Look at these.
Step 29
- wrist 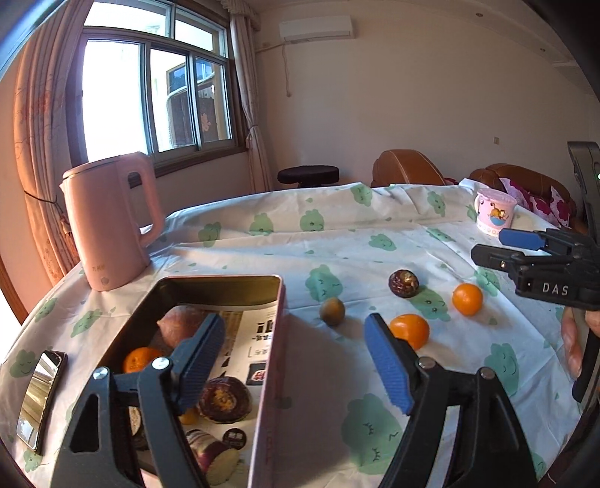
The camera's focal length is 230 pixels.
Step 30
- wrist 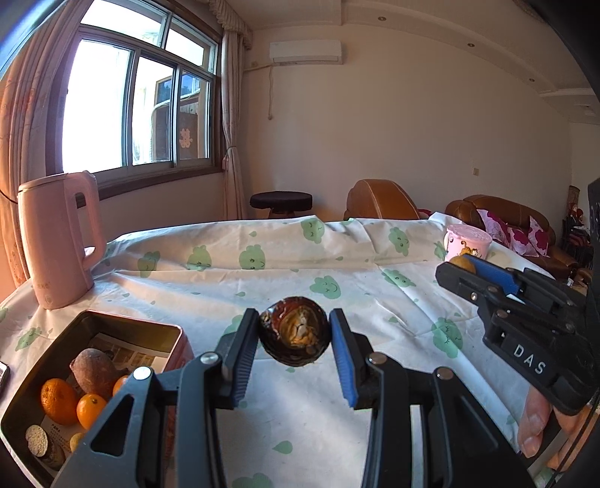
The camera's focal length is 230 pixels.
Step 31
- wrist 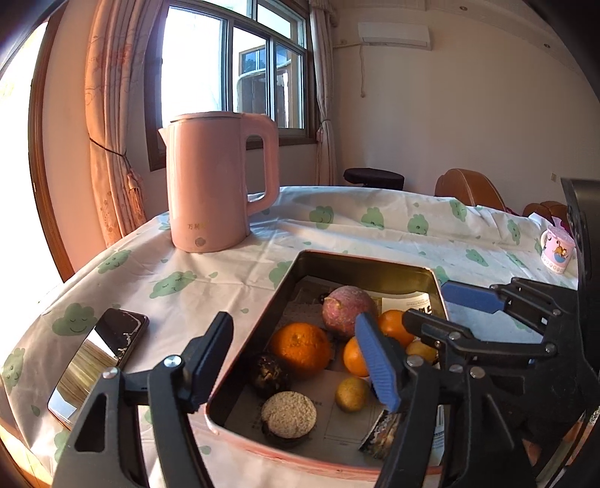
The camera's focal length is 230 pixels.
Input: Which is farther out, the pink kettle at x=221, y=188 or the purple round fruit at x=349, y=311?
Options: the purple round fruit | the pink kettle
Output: the pink kettle
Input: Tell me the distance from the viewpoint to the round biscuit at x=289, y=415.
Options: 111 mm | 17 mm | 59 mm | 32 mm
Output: 111 mm
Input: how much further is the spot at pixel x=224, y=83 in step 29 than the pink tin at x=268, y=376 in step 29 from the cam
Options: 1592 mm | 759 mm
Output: 1592 mm
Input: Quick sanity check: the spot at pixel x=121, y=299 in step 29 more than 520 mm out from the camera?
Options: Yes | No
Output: No
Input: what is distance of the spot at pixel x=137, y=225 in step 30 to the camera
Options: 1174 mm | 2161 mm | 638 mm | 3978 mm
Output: 1174 mm
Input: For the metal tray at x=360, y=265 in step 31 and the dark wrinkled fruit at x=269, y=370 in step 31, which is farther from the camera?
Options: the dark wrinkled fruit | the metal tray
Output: the metal tray
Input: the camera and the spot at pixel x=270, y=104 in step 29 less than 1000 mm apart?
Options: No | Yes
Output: No
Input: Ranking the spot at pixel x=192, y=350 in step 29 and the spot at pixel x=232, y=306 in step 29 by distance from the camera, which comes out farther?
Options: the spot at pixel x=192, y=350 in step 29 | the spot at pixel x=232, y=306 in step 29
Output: the spot at pixel x=232, y=306 in step 29
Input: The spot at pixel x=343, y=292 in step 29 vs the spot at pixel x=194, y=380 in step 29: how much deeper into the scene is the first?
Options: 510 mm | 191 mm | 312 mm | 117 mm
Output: 191 mm
